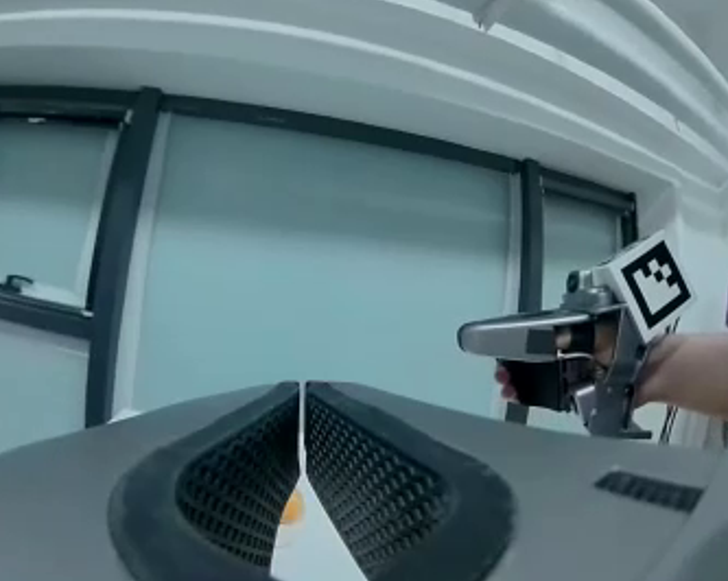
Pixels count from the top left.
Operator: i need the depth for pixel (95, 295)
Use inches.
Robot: Around 36.1in
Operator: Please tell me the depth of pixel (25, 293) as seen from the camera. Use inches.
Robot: Around 34.7in
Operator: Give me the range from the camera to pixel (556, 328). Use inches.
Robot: Around 10.2in
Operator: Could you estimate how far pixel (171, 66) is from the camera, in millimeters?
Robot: Around 798mm
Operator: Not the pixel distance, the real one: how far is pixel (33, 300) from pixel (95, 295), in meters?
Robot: Around 0.287m
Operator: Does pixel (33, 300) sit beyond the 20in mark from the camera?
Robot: Yes
